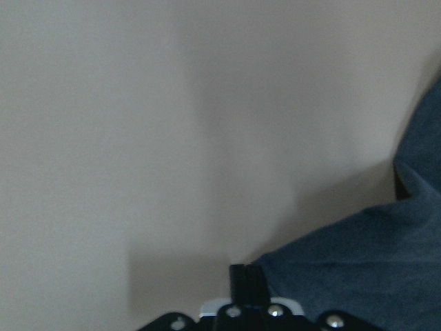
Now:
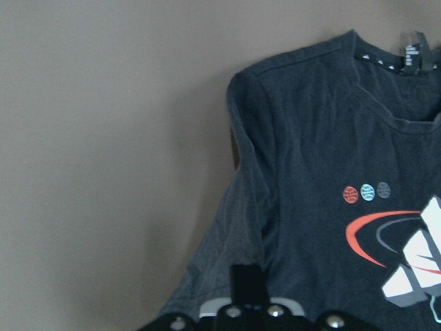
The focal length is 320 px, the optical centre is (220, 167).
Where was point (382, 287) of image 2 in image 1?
out of view
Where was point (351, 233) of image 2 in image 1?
out of view
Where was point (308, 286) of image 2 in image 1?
out of view
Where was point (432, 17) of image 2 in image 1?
out of view
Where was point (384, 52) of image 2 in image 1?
out of view
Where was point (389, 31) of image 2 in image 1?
out of view
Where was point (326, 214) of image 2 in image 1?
out of view
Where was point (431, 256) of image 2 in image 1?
out of view
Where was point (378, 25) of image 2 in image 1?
out of view
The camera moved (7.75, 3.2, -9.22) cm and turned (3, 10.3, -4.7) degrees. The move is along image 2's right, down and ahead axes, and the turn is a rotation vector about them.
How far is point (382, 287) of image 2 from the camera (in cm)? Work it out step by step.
Same point in image 1: out of view, so can't triangulate
Depth: about 32.5 cm
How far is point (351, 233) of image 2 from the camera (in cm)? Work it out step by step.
Same point in image 1: out of view, so can't triangulate
Depth: about 32.4 cm
